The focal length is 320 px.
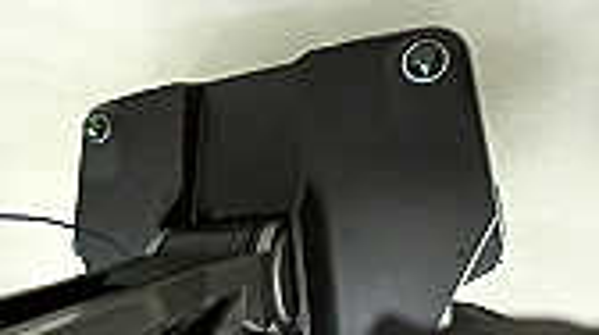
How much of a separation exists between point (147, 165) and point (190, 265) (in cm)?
29.9

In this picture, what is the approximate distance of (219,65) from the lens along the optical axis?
817 mm

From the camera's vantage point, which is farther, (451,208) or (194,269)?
(451,208)

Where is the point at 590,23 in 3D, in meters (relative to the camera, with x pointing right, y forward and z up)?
(0.532, 0.585, 0.264)

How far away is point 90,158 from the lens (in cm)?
57.0

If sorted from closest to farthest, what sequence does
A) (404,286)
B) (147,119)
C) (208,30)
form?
1. (404,286)
2. (147,119)
3. (208,30)

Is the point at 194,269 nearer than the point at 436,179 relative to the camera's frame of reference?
Yes

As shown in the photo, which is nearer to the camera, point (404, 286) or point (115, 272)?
point (115, 272)

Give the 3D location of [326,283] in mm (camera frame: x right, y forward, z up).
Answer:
(34, 394, -142)

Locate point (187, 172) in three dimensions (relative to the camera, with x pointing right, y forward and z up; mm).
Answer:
(-177, 509, -9)

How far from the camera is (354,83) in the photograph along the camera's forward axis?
1.393 ft

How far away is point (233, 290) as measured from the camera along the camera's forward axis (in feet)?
0.971

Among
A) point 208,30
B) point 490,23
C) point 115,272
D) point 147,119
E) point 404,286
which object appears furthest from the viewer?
point 208,30

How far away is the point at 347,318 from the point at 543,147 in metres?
0.495

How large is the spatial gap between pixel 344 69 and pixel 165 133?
30.3 centimetres

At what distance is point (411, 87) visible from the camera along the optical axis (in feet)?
1.327

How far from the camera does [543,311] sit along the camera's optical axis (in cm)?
56.8

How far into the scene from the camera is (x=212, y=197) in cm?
50.8

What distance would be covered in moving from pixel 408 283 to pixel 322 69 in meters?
0.294

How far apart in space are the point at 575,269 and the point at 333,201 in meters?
0.487

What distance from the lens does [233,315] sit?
0.913ft

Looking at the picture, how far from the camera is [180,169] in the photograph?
503 millimetres

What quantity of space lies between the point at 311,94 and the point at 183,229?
0.247 meters
